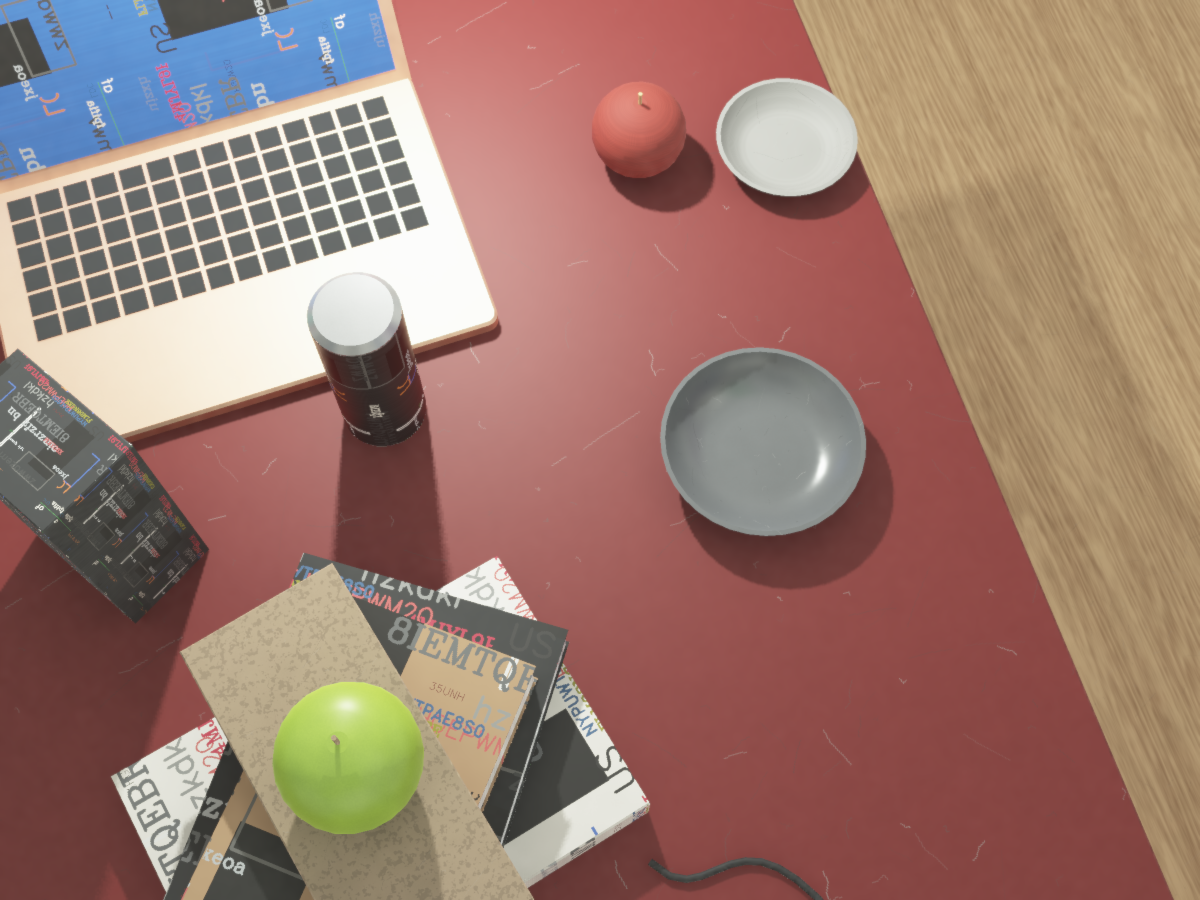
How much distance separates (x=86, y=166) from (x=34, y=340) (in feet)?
0.436

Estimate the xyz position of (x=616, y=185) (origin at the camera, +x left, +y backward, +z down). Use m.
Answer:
(-0.011, -0.999, -0.182)

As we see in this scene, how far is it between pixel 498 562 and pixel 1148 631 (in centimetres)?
110.2

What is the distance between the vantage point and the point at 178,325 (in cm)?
94.2

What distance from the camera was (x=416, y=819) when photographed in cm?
72.9

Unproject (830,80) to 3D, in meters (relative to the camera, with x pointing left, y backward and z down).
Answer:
(-0.319, -2.012, -0.511)

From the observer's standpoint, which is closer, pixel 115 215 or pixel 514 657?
pixel 514 657

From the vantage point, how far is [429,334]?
940 millimetres

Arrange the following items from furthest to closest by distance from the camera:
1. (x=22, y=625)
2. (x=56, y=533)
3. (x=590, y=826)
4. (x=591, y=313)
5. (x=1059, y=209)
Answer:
1. (x=1059, y=209)
2. (x=591, y=313)
3. (x=22, y=625)
4. (x=590, y=826)
5. (x=56, y=533)

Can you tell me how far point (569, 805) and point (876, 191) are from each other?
4.313 ft

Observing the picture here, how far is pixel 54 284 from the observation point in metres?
0.954

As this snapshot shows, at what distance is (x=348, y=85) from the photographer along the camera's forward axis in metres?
1.010

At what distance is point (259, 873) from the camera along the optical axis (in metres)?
0.742

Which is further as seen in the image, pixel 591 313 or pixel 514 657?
pixel 591 313

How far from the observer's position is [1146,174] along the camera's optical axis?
1.952m

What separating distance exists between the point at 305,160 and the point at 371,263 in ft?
0.310

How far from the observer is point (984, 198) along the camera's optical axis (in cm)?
193.6
